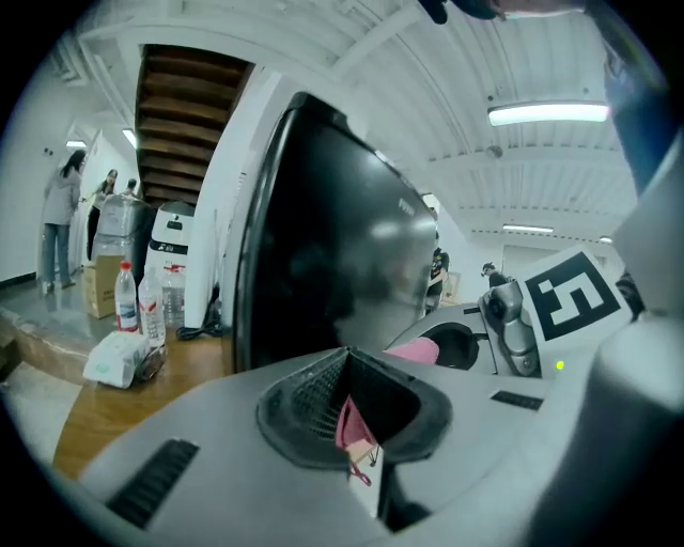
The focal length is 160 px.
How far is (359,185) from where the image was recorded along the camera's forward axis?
19.4cm

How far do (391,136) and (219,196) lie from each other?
1.965m

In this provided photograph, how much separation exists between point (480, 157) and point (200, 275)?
3.400m

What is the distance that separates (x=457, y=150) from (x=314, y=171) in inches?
109.09

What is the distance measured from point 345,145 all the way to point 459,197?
399.0 centimetres

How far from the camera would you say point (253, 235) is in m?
0.133

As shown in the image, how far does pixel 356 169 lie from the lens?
0.187 meters

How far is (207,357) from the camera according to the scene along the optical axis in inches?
13.96

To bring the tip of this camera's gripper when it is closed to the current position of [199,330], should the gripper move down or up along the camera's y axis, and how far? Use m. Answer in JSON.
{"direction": "down", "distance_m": 0.156}

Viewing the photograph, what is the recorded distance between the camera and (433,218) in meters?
0.364

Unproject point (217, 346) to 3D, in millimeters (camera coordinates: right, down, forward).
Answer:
(-403, 247, 401)

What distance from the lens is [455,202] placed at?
312.9 cm

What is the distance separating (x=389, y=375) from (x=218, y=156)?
4.748ft

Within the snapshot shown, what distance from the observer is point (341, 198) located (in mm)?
181

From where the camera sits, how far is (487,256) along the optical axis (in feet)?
13.560

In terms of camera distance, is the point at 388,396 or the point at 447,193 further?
the point at 447,193

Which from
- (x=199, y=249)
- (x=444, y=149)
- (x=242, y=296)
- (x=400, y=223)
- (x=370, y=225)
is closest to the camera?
(x=242, y=296)

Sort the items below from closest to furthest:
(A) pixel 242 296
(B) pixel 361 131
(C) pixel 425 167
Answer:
(A) pixel 242 296 → (B) pixel 361 131 → (C) pixel 425 167

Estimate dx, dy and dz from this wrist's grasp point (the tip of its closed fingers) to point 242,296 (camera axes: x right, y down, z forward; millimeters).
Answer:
(-105, -27, 25)

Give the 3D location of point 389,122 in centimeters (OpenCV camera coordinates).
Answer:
(51.3, -171.4, 147.1)

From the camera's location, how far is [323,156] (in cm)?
15.8

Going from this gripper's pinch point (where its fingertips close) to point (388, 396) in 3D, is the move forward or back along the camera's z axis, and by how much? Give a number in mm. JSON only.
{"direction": "back", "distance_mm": 44}

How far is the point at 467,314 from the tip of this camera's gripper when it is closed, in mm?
115

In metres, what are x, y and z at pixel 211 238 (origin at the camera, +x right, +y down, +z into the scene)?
(-1.059, -0.235, 1.048)

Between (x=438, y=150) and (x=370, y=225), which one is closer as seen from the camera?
(x=370, y=225)

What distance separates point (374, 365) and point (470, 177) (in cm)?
348.0

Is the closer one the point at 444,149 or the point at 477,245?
the point at 444,149
